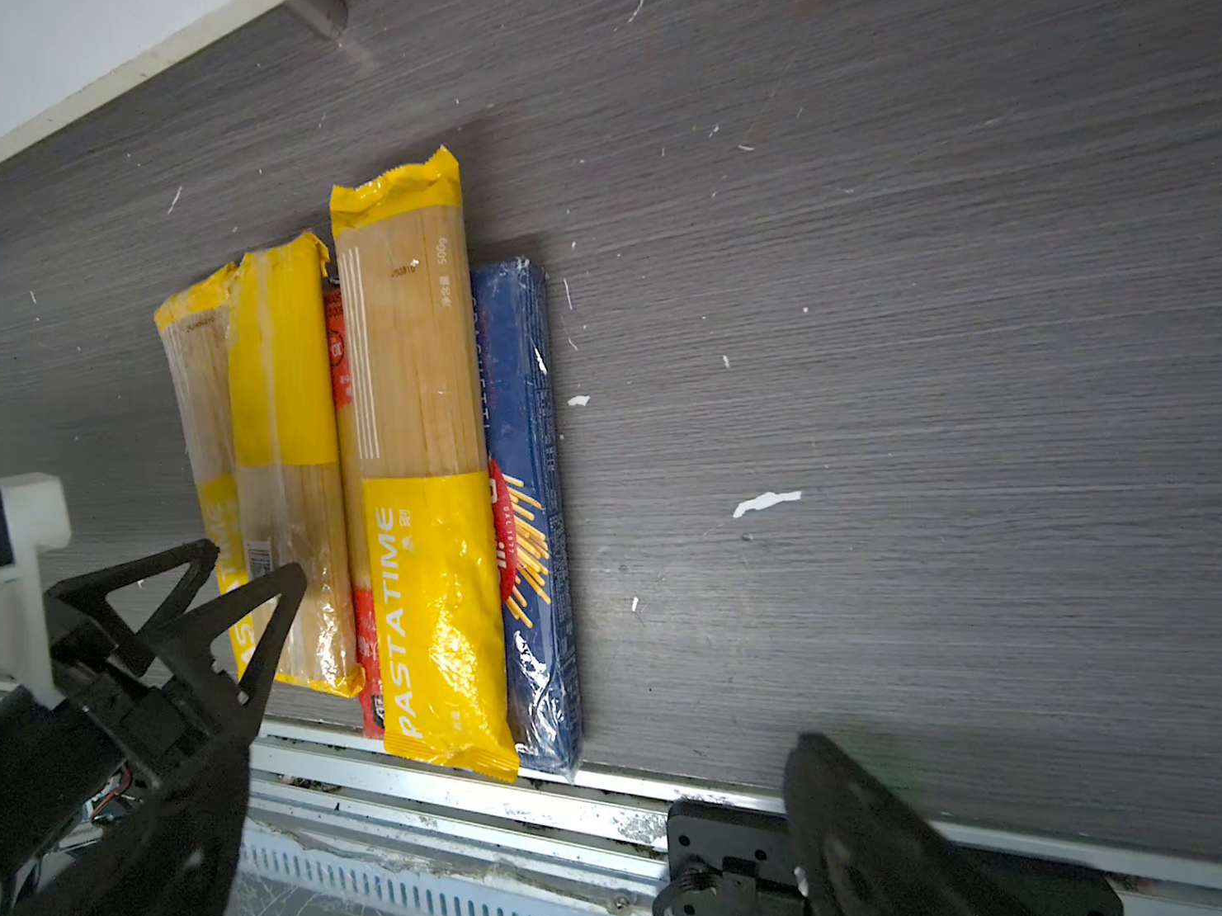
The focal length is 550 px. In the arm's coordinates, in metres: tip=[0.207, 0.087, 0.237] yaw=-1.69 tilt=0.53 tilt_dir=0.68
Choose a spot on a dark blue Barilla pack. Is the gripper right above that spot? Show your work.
Dark blue Barilla pack: at (511, 285)
Going straight down, the gripper lands at: (698, 499)
Error right in the picture ≈ -0.097 m
Error up in the picture ≈ 0.106 m
Picture right, in the arm's axes = (cos(yaw), sin(yaw)) = (cos(-1.69), sin(-1.69)) = (-0.119, -0.993)
Picture up, in the arm's axes = (-sin(yaw), cos(yaw)) = (0.993, -0.119)
Move = error right × picture right + error up × picture up = -0.097 × (-0.119, -0.993) + 0.106 × (0.993, -0.119) = (0.117, 0.084) m
Target = tip + move = (0.207, 0.087) + (0.117, 0.084) = (0.324, 0.171) m
Length of the move = √(0.117² + 0.084²) = 0.144 m
Lined up (within 0.02 m)? 0.144 ≥ 0.02, so no
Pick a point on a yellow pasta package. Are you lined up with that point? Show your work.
Yellow pasta package: at (395, 217)
Going straight down, the gripper lands at: (698, 499)
Error right in the picture ≈ -0.151 m
Error up in the picture ≈ 0.138 m
Picture right, in the arm's axes = (cos(yaw), sin(yaw)) = (cos(-1.69), sin(-1.69)) = (-0.119, -0.993)
Picture up, in the arm's axes = (-sin(yaw), cos(yaw)) = (0.993, -0.119)
Move = error right × picture right + error up × picture up = -0.151 × (-0.119, -0.993) + 0.138 × (0.993, -0.119) = (0.155, 0.134) m
Target = tip + move = (0.207, 0.087) + (0.155, 0.134) = (0.362, 0.221) m
Length of the move = √(0.155² + 0.134²) = 0.205 m
Lined up (within 0.02 m)? 0.205 ≥ 0.02, so no
